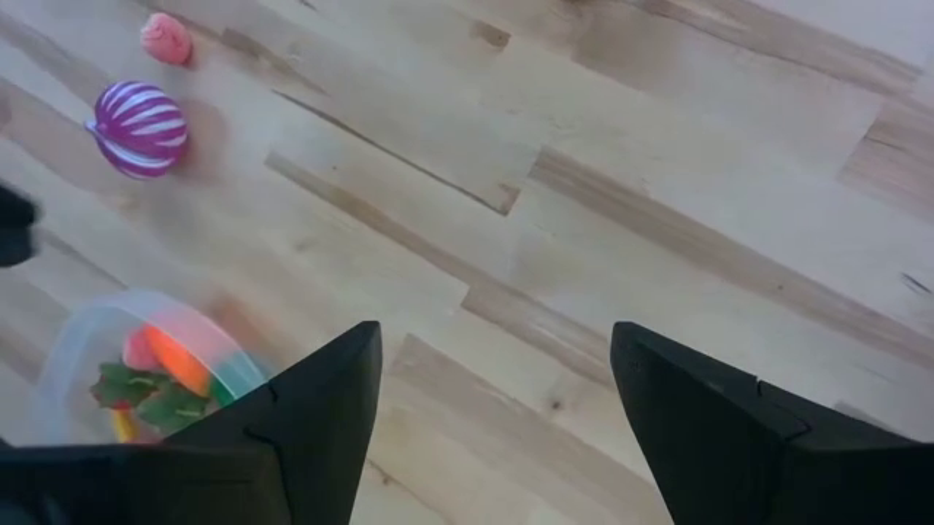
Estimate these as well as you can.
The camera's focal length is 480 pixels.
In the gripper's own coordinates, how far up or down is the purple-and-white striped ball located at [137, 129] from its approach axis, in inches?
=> up by 1.2
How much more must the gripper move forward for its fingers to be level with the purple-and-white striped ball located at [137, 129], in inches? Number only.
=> 7.5
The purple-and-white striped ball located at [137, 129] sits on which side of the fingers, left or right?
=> left
